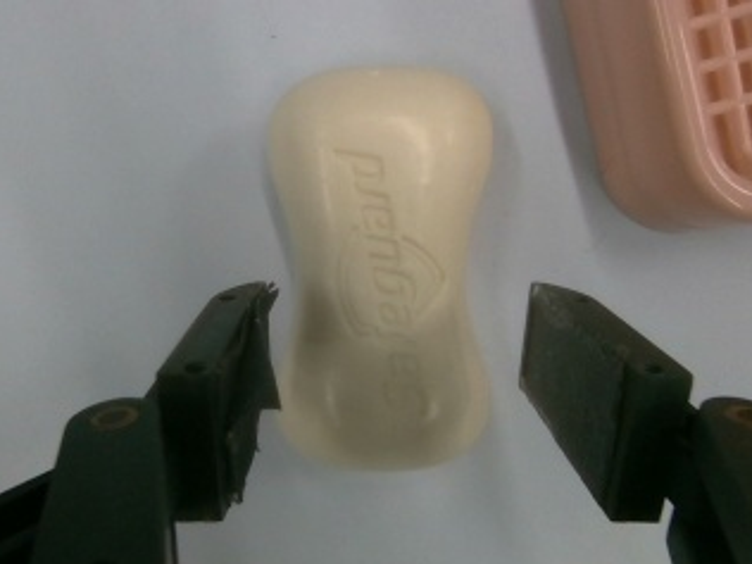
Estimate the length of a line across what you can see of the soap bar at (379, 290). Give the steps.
Physical size: about 9.4 cm
Edges: (379, 67), (379, 470)
Apparent size = 470 - 67 = 403 px
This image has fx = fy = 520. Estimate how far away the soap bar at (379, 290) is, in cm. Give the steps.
Depth = focal length * physical size / apparent size = 520 * 9.4 / 403 = 12.1 cm
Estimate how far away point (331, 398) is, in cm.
11.8
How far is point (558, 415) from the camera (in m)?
0.088
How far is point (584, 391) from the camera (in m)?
0.080
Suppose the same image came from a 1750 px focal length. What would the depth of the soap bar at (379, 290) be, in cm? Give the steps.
Depth = focal length * physical size / apparent size = 1750 * 9.4 / 403 = 40.8 cm
